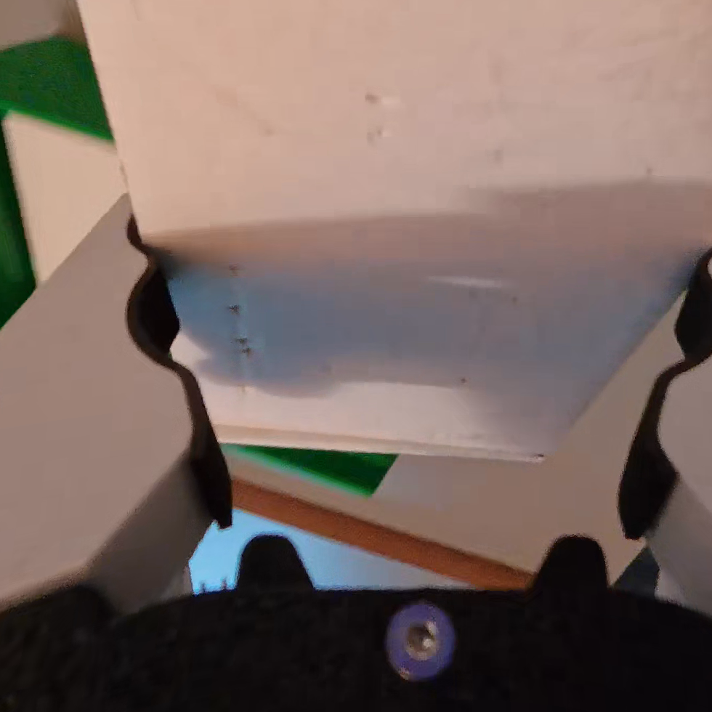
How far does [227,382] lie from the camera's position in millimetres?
147

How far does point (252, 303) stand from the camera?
0.399 feet

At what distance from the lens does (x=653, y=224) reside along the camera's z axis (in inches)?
3.67

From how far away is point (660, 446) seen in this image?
0.231ft

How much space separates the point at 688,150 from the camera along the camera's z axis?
0.262 ft

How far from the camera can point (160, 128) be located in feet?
0.29

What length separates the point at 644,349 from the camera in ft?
1.24

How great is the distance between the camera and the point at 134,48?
77 mm

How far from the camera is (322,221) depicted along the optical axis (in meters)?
0.10
